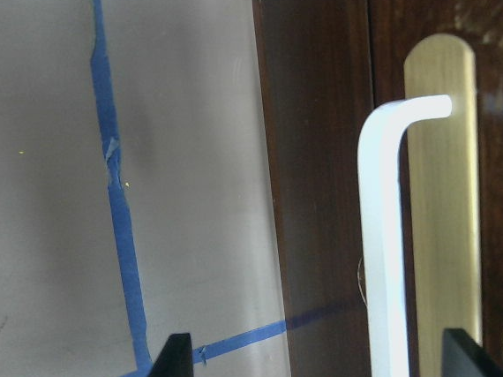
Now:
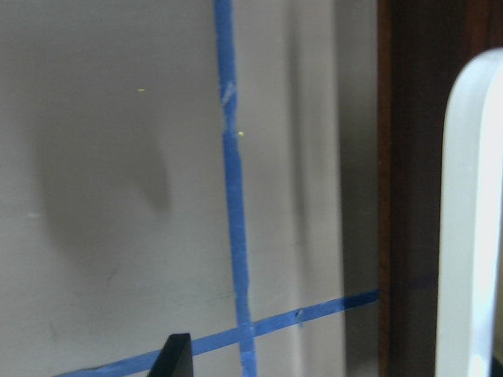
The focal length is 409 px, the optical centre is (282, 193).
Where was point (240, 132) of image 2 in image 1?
[126, 183]
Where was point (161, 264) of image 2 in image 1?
[50, 314]
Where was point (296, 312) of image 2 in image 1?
[200, 350]
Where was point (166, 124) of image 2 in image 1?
[47, 182]
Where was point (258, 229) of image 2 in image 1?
[152, 274]
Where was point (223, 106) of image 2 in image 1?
[107, 160]
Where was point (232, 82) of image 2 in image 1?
[115, 138]
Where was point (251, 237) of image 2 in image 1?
[144, 281]
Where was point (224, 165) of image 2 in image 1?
[111, 215]
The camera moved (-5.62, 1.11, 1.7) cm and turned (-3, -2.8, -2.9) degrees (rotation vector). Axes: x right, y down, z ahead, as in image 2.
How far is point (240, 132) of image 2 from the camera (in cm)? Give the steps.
Same point in image 1: (126, 183)
Lens distortion: small
Without the rotation = (126, 183) rotated by (3, 2.8, 2.9) degrees = (149, 155)
Parallax in x = 149 - 240 = -91 px
Pixels from centre = 149 - 282 = -133 px
Depth = (focal length × move right - pixels from centre × move ahead) / parallax = (409 × (-5.62) - (-133) × 1.7) / (-91) = (-2298.58 - (-226.1)) / (-91) = -2072.48 / (-91) = 22.8 cm
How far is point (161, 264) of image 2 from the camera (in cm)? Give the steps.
Same point in image 1: (50, 314)
Lens distortion: small
Without the rotation = (50, 314) rotated by (3, 2.8, 2.9) degrees = (73, 277)
Parallax in x = 73 - 161 = -88 px
Pixels from centre = 73 - 282 = -209 px
Depth = (focal length × move right - pixels from centre × move ahead) / parallax = (409 × (-5.62) - (-209) × 1.7) / (-88) = (-2298.58 - (-355.3)) / (-88) = -1943.28 / (-88) = 22.1 cm
